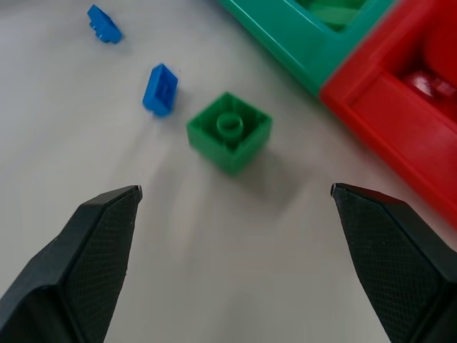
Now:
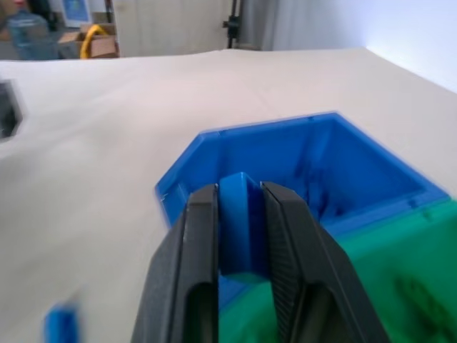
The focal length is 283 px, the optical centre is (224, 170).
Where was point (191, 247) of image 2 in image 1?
on the gripper
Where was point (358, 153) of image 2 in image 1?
out of view
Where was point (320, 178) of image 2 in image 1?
out of view
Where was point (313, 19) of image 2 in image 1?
out of view
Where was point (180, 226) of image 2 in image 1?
on the gripper
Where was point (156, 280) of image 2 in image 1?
on the gripper
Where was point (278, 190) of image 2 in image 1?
on the gripper
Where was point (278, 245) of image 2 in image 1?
on the gripper
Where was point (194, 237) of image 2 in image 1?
on the gripper
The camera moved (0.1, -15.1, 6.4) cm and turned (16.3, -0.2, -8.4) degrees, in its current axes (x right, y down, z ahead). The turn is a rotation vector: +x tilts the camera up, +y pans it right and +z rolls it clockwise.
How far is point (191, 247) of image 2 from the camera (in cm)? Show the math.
Same point in image 1: it moves with the camera, so can't triangulate
Depth by eye ≈ 6.4 cm
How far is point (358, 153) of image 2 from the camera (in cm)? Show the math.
Same point in image 1: out of view, so can't triangulate
Depth by eye ≈ 26.8 cm
